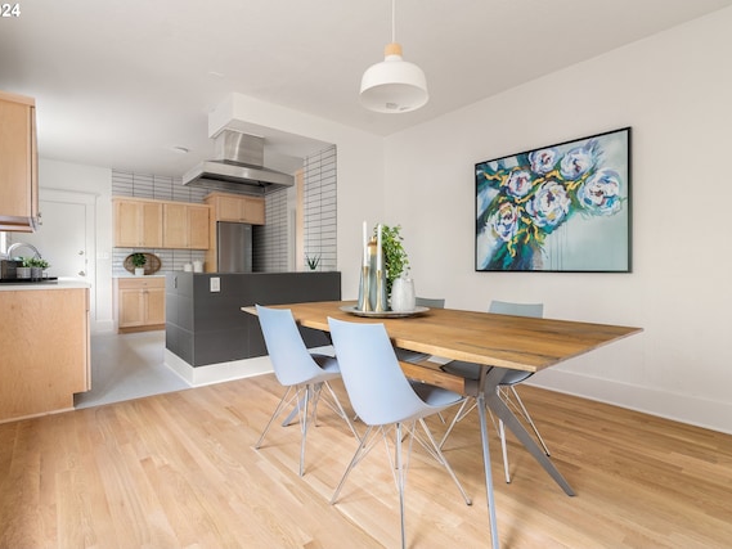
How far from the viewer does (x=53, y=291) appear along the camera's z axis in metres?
2.63

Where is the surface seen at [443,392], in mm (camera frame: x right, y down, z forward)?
(323, 493, 1659)

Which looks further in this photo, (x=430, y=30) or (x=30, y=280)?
(x=30, y=280)

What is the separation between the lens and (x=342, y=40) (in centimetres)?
262

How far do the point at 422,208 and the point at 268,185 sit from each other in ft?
5.39

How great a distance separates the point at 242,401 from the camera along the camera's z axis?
2894 mm

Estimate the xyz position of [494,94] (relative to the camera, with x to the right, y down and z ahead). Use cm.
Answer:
(112, -156, 344)

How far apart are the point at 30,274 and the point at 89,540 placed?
255cm

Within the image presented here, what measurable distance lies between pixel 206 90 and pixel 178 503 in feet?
9.98

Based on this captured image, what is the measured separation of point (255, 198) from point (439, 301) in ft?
16.2

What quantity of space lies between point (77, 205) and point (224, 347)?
406 cm

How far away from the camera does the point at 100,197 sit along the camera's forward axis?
5.95 metres

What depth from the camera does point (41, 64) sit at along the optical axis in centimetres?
295

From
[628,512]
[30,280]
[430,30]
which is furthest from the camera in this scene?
[30,280]

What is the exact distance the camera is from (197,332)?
129 inches

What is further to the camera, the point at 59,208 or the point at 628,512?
the point at 59,208

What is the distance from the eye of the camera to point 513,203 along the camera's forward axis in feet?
10.7

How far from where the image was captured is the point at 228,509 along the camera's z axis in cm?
160

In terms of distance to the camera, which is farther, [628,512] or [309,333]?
[309,333]

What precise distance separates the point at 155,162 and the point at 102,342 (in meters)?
2.52

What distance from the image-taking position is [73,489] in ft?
5.75

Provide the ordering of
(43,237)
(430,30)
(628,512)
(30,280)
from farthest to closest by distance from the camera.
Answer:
(43,237) → (30,280) → (430,30) → (628,512)

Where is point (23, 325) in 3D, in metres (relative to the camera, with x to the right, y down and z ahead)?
(-2.14, 0.32, 2.54)
